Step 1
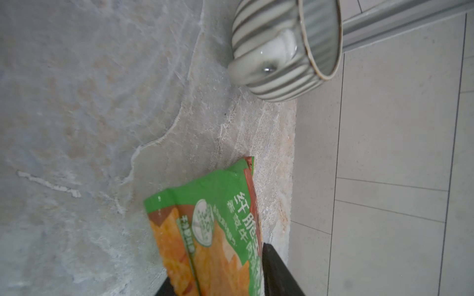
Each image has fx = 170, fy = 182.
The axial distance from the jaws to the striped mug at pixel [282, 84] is 9.4cm.
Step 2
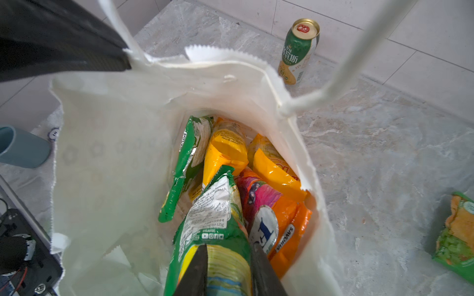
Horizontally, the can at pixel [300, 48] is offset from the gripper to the right.
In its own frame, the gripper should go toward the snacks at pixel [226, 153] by 0.1cm to the left and 1.4cm up.
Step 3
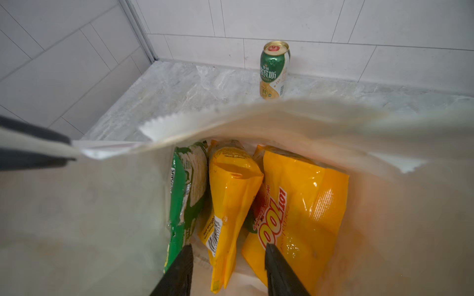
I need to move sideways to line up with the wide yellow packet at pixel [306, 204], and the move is 6.2cm to the right.
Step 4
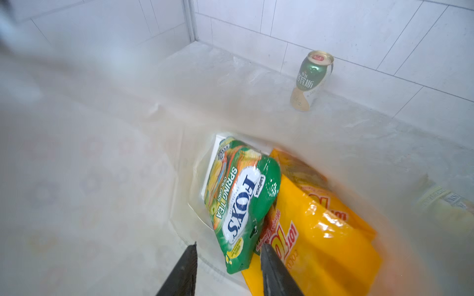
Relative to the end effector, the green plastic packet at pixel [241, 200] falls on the right.
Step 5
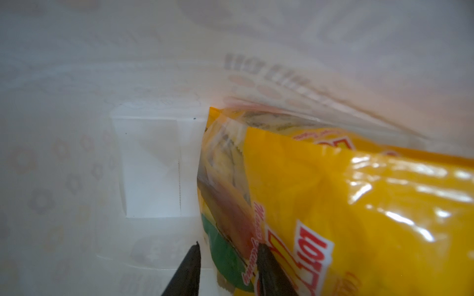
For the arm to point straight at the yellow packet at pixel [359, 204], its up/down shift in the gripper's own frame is 4.5cm up.
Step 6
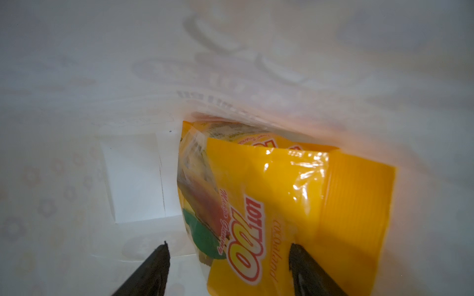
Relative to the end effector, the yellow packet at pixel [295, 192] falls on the right.
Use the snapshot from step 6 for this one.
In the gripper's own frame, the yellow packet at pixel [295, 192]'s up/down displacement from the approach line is 3.4cm up.
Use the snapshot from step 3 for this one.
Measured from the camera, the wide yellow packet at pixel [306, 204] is 13.1cm away.
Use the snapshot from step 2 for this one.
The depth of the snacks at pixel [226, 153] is 17.3cm.
